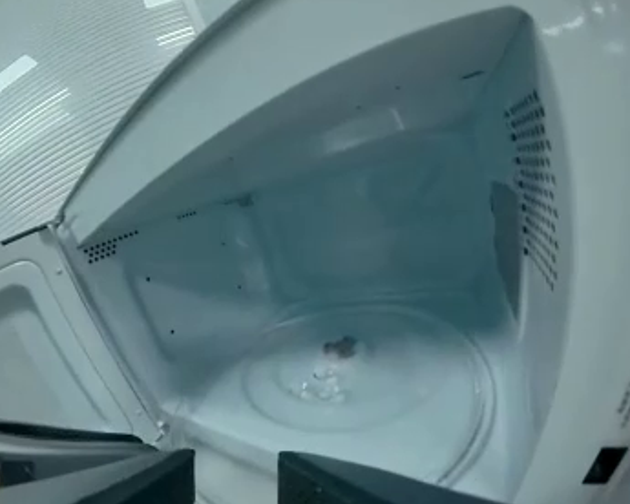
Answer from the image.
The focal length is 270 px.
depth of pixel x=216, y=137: 98mm.
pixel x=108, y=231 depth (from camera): 189mm.
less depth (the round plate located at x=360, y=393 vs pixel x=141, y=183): Pixel x=141, y=183.
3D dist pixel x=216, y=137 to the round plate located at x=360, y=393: 189mm.
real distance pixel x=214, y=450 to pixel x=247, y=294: 213mm.
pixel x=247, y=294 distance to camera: 374mm.
